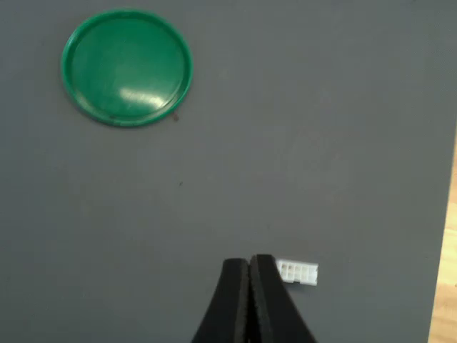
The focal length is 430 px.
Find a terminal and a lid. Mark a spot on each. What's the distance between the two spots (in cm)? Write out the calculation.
Terminal: at (296, 271), depth ≈ 28.9 cm
Lid: at (127, 66), depth ≈ 30.5 cm
Offset across the image ≈ 18.2 cm
Depth offset = 30.5 - 28.9 = 1.6 cm
Distance = √(offset across the image² + depth offset²) = √(18.2² + 1.6²) = 18.3 cm
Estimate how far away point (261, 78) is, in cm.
31.9
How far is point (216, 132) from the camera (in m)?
0.306
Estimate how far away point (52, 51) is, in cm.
30.7
